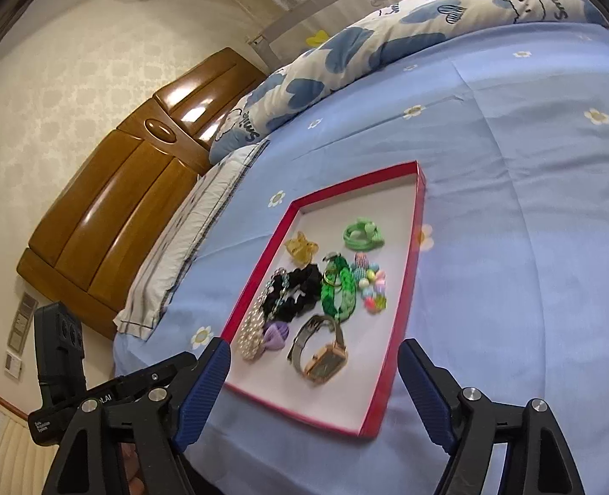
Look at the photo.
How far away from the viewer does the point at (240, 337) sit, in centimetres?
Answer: Around 29.7 centimetres.
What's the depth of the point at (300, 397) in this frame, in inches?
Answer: Approximately 8.0 inches.
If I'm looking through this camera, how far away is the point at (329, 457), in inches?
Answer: It's roughly 5.8 inches from the lens.
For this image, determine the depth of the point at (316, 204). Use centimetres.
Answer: I'd say 39.8 centimetres.
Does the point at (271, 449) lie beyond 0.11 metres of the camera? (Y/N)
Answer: Y
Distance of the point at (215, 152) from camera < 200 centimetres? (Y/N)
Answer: Y
